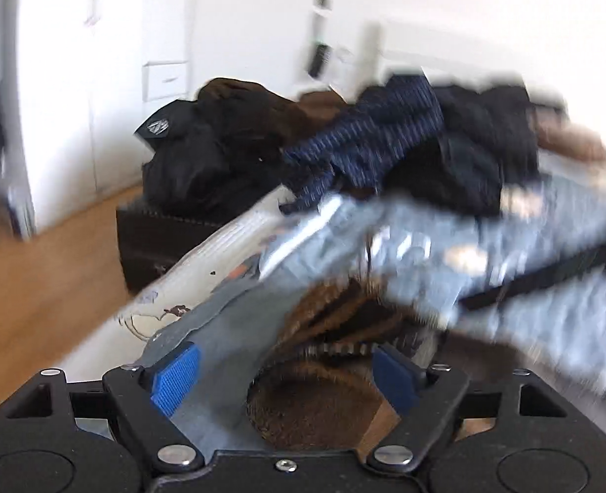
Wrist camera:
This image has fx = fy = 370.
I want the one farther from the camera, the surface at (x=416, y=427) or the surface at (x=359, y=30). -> the surface at (x=359, y=30)
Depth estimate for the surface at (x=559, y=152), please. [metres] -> 1.12m
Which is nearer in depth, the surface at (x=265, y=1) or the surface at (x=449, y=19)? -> the surface at (x=449, y=19)
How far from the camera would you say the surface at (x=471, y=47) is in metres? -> 1.43m
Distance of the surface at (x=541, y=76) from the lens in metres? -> 1.38m
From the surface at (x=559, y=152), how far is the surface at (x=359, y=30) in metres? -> 1.13m
